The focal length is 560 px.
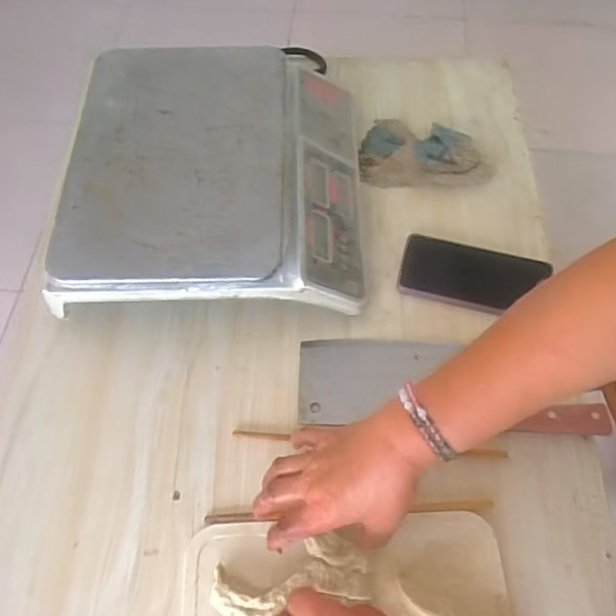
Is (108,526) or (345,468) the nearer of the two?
(345,468)

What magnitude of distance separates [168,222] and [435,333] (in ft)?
0.969

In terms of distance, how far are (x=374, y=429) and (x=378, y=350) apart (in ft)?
0.548

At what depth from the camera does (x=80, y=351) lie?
57.4 centimetres

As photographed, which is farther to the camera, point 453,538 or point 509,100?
point 509,100

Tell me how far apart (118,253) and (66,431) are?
182 millimetres

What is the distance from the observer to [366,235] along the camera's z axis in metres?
0.627

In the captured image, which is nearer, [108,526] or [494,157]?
[108,526]

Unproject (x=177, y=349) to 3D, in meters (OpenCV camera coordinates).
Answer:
(-0.135, 0.043, 0.583)

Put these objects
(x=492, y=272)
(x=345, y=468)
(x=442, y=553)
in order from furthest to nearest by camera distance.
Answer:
(x=492, y=272), (x=442, y=553), (x=345, y=468)

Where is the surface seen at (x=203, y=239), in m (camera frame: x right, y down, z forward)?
(-0.100, -0.065, 0.535)

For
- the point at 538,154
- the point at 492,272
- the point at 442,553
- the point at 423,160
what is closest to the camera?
the point at 442,553

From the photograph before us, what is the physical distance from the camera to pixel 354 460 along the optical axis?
0.422 meters

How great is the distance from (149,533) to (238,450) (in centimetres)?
10.7

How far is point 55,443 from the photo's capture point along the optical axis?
54.2 centimetres

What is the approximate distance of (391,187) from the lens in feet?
2.257

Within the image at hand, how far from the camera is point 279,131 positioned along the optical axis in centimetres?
59.7

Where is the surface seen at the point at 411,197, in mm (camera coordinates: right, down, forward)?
(123, -132, 669)

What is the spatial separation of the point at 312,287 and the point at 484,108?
0.392 metres

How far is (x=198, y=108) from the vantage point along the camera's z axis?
620mm

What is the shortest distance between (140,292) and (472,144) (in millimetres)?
446

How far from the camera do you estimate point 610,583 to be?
480 millimetres

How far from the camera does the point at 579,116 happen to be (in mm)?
1976
